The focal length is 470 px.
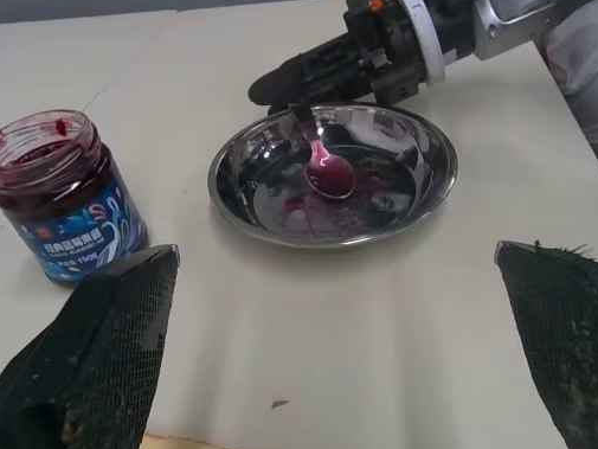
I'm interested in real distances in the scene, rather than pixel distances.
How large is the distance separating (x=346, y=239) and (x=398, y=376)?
0.062 meters

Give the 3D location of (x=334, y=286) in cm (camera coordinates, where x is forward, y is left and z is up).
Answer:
(22.3, -1.7, -3.0)

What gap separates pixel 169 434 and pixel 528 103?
30.0 cm

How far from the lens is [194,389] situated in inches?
7.55

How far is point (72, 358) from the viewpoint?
61 millimetres

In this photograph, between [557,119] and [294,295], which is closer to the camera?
[294,295]

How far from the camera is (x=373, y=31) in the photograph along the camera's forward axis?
27.8cm

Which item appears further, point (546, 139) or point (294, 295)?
point (546, 139)

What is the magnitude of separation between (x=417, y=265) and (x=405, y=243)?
0.016 metres

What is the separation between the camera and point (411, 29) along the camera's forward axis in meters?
0.270

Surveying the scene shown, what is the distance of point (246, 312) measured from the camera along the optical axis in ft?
0.716

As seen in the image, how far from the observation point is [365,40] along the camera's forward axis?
281 mm

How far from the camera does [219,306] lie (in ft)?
0.733

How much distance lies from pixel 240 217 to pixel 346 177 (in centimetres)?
7.2

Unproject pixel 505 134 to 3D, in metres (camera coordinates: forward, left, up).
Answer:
(0.295, -0.131, 0.057)

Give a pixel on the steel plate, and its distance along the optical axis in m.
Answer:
(419,186), 0.258 m

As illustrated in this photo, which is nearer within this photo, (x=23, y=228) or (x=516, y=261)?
(x=516, y=261)

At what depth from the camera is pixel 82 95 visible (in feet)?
1.425

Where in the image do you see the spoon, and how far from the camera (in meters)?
(323, 158), 0.274 meters
